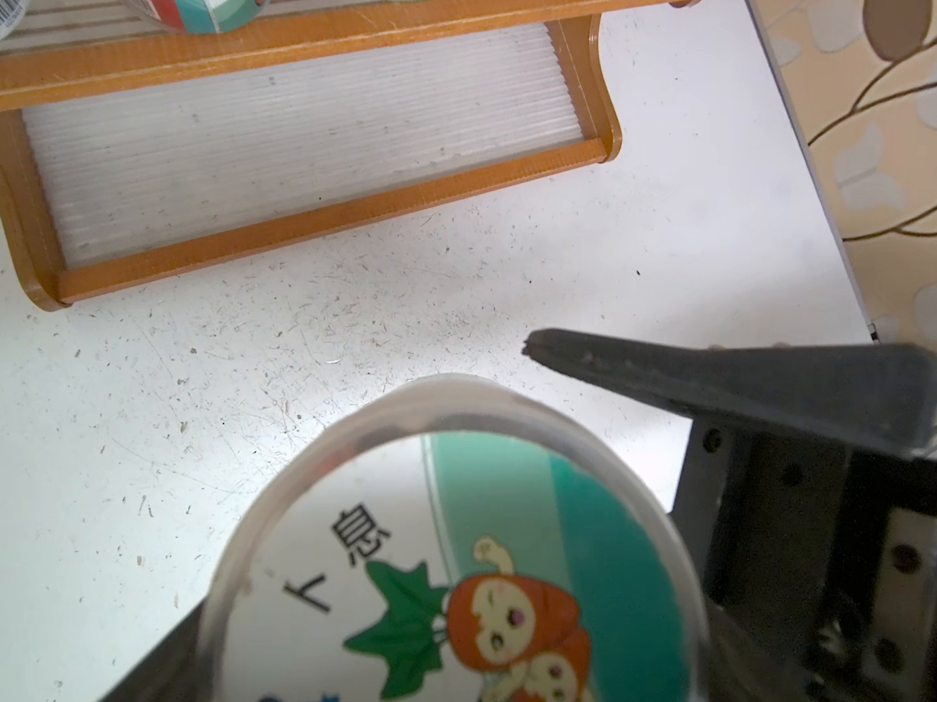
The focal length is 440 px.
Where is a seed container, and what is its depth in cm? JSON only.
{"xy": [443, 567], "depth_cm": 6.6}
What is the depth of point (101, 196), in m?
0.341
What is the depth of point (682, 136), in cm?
47.7
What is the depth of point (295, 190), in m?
0.376
